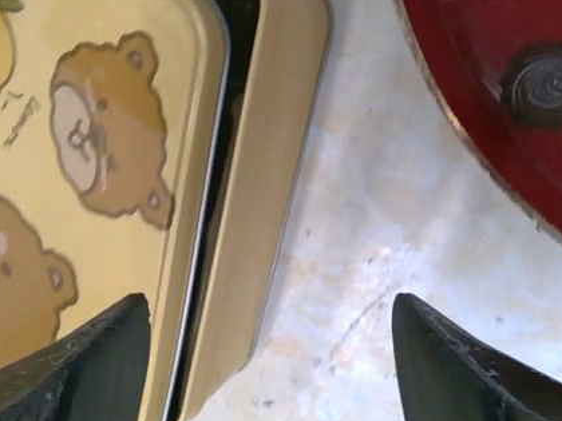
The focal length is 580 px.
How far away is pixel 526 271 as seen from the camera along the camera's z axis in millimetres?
211

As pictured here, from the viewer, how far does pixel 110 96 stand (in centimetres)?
18.5

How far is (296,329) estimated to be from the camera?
0.834ft

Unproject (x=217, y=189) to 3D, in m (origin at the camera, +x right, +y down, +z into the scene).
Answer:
(-0.020, -0.007, 0.188)

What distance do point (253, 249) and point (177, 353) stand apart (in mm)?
47

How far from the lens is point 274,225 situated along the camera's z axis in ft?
0.771

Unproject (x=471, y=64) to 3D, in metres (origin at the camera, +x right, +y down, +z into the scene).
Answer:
(0.067, -0.051, 0.202)

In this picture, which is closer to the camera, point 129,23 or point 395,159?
point 129,23

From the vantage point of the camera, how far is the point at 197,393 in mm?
216

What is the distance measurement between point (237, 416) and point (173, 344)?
94 millimetres

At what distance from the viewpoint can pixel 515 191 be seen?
182 millimetres

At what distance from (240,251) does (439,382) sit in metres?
0.114

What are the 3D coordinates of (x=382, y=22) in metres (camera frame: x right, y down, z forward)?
(0.037, -0.070, 0.215)

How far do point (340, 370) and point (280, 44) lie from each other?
141 millimetres

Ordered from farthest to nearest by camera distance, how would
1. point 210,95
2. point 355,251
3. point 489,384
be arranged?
point 355,251 > point 210,95 > point 489,384

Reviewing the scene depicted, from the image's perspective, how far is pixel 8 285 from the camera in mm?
228

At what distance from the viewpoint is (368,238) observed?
23.3 centimetres

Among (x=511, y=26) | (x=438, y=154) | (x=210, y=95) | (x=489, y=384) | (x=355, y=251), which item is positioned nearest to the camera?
(x=489, y=384)

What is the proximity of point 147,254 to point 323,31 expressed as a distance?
4.08 inches

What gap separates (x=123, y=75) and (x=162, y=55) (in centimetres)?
1.6

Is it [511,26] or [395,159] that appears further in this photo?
[395,159]

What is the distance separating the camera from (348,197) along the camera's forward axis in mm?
233
